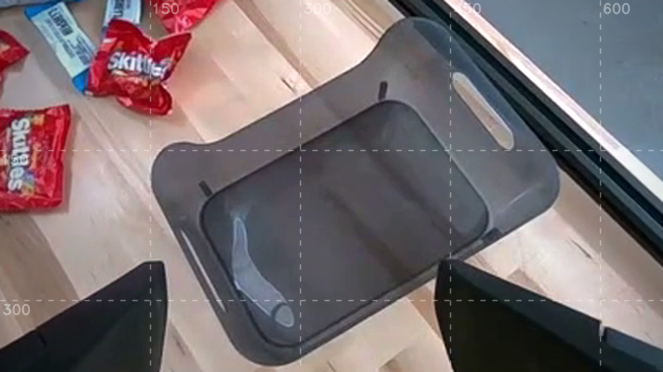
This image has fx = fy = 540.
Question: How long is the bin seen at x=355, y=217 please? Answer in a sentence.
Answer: The longest measurement of the bin seen at x=355, y=217 is around 0.205m.

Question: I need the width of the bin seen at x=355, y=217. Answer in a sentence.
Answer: The bin seen at x=355, y=217 is approximately 0.144m in width.

